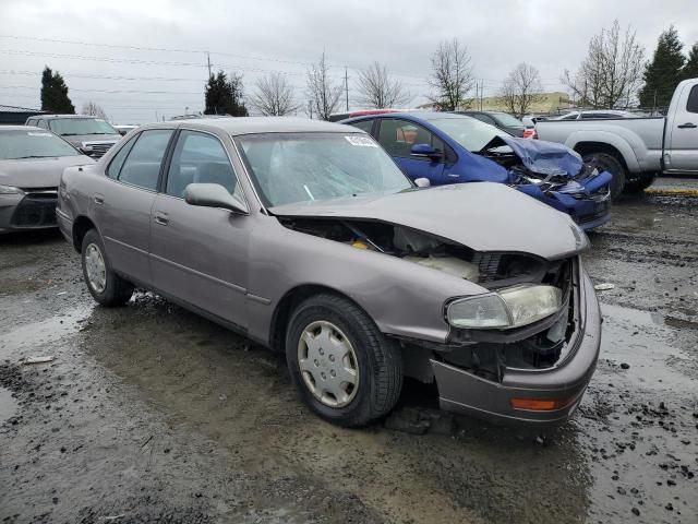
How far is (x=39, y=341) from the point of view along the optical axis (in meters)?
4.38

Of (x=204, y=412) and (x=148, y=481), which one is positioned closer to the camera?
(x=148, y=481)

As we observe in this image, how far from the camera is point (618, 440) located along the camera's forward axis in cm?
286

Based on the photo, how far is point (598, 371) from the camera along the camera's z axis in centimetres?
362

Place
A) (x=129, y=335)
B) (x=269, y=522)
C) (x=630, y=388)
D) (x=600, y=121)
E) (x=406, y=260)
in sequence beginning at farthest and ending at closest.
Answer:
(x=600, y=121), (x=129, y=335), (x=630, y=388), (x=406, y=260), (x=269, y=522)

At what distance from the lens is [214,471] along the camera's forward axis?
2668mm

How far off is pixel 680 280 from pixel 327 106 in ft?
160

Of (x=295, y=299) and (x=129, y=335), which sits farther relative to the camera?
(x=129, y=335)

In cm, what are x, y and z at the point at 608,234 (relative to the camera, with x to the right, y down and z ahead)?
(353, -38, 771)

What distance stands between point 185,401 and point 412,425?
4.48 feet

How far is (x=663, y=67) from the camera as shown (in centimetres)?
5259

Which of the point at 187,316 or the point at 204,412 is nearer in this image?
the point at 204,412

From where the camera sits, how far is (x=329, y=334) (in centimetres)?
292

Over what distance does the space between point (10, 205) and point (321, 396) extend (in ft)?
21.1

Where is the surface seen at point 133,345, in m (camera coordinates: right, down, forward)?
(-1.60, 0.62, 4.21)

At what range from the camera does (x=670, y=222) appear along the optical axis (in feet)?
27.5

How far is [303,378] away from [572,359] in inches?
54.4

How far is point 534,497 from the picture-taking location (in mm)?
2455

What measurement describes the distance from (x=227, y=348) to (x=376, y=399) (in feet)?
5.48

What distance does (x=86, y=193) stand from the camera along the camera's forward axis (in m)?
4.86

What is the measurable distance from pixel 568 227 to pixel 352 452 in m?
1.77

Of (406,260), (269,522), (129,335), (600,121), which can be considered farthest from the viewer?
(600,121)

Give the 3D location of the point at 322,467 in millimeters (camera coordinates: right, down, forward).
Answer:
(-127, 975, 2680)
